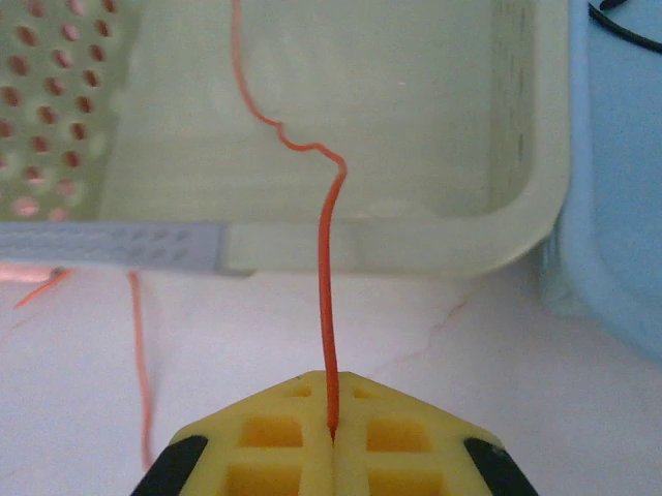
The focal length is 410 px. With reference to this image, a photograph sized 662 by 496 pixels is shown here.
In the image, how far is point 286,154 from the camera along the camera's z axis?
183 mm

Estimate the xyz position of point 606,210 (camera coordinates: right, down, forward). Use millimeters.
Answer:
(95, -13, 138)

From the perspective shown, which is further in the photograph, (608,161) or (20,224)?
(608,161)

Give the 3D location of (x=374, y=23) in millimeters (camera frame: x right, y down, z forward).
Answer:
(21, -101, 181)

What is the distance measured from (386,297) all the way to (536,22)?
10.3 centimetres

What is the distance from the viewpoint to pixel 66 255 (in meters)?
0.102

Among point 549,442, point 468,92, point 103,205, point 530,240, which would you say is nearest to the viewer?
point 530,240

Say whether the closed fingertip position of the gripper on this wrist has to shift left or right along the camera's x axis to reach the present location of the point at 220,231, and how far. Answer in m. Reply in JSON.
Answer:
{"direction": "left", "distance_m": 0.025}

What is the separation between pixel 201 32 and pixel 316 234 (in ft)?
0.614

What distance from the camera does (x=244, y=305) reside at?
0.176m

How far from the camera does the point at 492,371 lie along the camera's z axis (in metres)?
0.140

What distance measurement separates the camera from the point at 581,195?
6.7cm

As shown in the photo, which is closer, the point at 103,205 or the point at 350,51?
the point at 350,51

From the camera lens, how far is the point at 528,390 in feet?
0.445

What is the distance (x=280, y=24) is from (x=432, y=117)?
95mm

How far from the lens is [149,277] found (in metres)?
0.195

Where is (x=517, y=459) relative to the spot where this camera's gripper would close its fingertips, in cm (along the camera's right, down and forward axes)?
(6.1, 3.6, 3.8)

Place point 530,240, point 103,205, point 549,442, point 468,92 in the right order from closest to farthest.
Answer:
point 530,240
point 549,442
point 468,92
point 103,205

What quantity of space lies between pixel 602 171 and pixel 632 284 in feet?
0.133

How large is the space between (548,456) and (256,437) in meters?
0.107

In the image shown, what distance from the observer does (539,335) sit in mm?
138

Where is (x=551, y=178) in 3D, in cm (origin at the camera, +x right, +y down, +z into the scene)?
(3.8, -1.2, 6.9)

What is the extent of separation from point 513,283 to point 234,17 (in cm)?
18.8

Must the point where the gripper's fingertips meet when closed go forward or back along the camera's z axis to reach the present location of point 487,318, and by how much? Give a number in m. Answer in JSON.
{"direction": "forward", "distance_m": 0.051}

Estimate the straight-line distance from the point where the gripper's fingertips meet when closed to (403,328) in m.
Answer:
0.065

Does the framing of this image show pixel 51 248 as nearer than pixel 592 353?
Yes

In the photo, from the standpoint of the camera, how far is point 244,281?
17.9 cm
